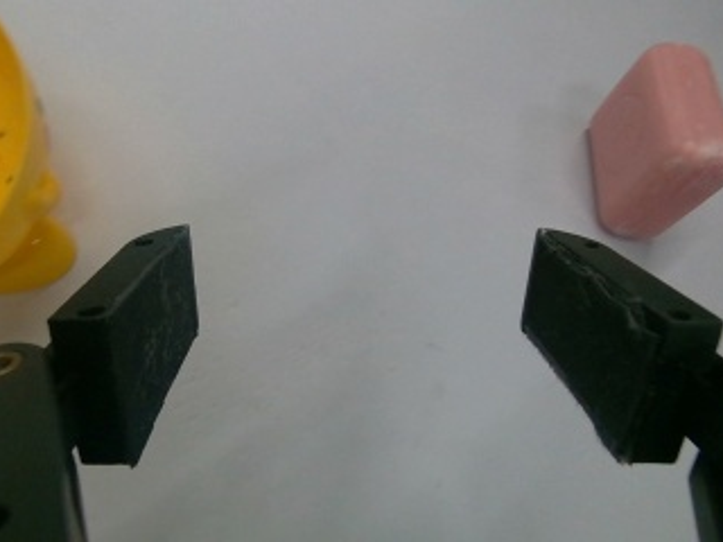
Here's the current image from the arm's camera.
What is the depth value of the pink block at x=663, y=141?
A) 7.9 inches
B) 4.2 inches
A
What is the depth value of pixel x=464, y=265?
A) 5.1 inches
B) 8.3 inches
B
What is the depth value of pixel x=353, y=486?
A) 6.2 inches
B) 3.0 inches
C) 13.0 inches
A
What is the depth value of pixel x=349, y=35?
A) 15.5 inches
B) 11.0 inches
B
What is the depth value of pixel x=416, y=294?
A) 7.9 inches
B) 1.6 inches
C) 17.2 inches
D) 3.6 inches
A
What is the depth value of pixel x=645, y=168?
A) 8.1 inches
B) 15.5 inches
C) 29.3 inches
A
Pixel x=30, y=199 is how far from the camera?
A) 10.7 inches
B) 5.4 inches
B
